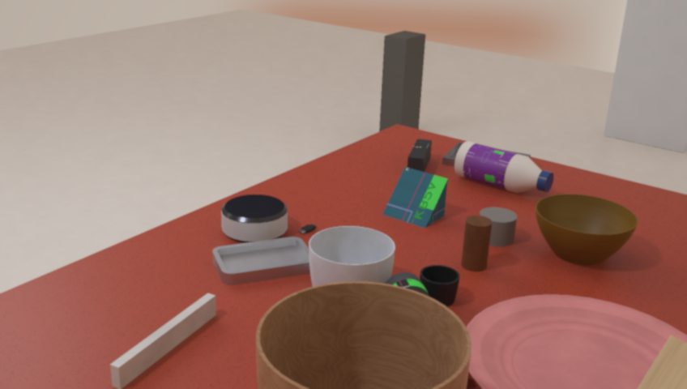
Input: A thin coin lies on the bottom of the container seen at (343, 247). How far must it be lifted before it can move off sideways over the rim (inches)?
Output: 2.1 in
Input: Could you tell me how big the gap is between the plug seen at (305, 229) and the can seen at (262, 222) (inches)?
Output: 0.6 in
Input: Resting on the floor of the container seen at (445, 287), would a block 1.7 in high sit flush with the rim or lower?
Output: No
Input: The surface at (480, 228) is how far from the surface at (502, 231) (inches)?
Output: 3.5 in
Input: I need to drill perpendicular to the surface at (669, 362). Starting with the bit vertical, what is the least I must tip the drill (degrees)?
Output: 49°
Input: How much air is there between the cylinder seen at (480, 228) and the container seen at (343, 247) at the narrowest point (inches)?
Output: 4.1 in
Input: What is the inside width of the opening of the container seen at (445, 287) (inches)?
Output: 1.5 in
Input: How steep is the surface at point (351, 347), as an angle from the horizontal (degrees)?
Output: 84°
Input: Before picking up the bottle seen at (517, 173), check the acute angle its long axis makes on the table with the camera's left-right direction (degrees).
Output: 38°
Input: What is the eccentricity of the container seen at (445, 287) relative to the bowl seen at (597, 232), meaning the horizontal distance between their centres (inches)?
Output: 9.0 in
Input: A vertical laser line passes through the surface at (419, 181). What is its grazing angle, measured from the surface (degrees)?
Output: 43°
